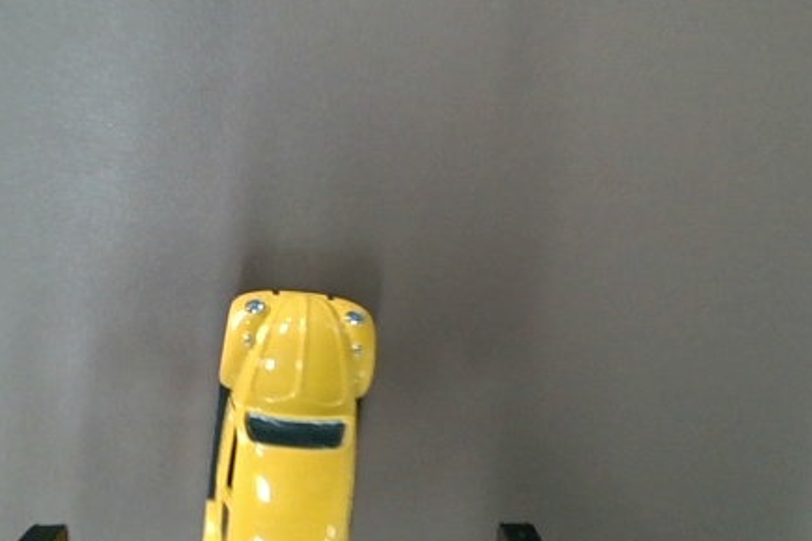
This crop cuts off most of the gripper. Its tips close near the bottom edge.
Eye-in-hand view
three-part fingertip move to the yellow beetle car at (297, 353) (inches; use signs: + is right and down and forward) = 0, -1, 2
